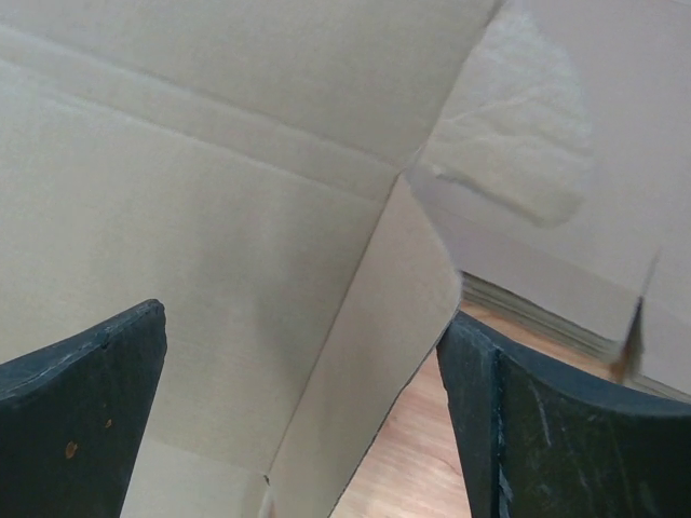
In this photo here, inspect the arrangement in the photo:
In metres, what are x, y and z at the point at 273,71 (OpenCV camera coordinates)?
(-0.025, -0.065, 0.158)

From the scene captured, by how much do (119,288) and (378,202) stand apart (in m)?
0.118

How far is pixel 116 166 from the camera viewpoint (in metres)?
0.174

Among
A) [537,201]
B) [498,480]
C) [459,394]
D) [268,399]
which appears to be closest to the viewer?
[498,480]

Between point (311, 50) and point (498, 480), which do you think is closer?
point (498, 480)

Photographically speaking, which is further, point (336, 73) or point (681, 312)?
point (681, 312)

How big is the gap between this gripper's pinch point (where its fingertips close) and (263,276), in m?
0.050

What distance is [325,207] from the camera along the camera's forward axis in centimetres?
18.1

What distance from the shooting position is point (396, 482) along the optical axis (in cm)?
31.2

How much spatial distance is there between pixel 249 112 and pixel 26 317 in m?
0.144

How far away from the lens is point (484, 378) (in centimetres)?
10.6

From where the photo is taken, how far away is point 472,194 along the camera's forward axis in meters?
0.354

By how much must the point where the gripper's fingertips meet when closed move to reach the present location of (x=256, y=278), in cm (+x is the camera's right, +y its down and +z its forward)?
(-2.3, -0.9, 4.6)

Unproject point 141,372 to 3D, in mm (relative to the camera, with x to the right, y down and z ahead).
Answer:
(-57, 32, 126)

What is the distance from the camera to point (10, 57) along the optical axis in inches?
6.11

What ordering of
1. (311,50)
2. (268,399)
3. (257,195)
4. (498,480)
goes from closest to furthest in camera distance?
(498,480) < (311,50) < (257,195) < (268,399)

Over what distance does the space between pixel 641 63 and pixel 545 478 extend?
0.411 m

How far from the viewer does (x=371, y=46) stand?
0.156 metres

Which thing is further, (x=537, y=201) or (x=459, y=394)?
(x=537, y=201)

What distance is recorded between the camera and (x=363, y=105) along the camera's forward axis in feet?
0.540

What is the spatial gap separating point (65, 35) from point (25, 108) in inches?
1.31

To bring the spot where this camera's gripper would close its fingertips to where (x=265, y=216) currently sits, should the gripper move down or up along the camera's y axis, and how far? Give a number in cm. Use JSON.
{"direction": "up", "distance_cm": 3.4}

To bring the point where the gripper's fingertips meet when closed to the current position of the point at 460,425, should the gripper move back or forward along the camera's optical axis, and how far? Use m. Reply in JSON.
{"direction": "back", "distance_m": 0.023}

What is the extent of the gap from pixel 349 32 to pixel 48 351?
12.9cm

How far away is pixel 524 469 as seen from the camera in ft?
0.284

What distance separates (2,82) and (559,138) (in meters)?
0.355

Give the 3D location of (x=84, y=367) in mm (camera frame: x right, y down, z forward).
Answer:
(-56, 23, 95)
